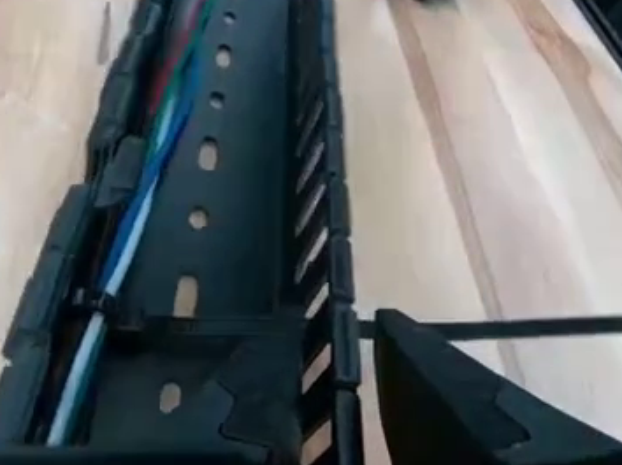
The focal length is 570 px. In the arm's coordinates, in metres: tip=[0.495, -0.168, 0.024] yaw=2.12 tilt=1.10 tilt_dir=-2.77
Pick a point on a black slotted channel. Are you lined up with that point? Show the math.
Black slotted channel: pixel (234, 218)
Going straight down, the gripper lands at: (306, 388)
Gap right in the picture ~ -0.020 m
Gap up in the picture ~ 0.042 m
Picture right, in the arm's axes = (cos(yaw), sin(yaw)) = (cos(2.12), sin(2.12)) = (-0.522, 0.853)
Picture up, in the arm's axes = (-sin(yaw), cos(yaw)) = (-0.853, -0.522)
Move = gap right * picture right + gap up * picture up = -0.020 * (-0.522, 0.853) + 0.042 * (-0.853, -0.522) = (-0.025, -0.039) m
Target = tip + move = (0.495, -0.168) + (-0.025, -0.039) = (0.470, -0.207) m
Length of the move = sqrt((-0.025)**2 + (-0.039)**2) = 0.046 m
Lined up (within 0.02 m)? 0.046 >= 0.02, so no
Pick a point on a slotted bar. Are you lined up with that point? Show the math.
Slotted bar: pixel (225, 251)
Going straight down, the gripper lands at: (306, 388)
Gap right in the picture ~ -0.022 m
Gap up in the picture ~ 0.031 m
Picture right, in the arm's axes = (cos(yaw), sin(yaw)) = (cos(2.12), sin(2.12)) = (-0.522, 0.853)
Picture up, in the arm's axes = (-sin(yaw), cos(yaw)) = (-0.853, -0.522)
Move = gap right * picture right + gap up * picture up = -0.022 * (-0.522, 0.853) + 0.031 * (-0.853, -0.522) = (-0.015, -0.035) m
Target = tip + move = (0.495, -0.168) + (-0.015, -0.035) = (0.480, -0.203) m
Length of the move = sqrt((-0.015)**2 + (-0.035)**2) = 0.038 m
Lined up (within 0.02 m)? 0.038 >= 0.02, so no
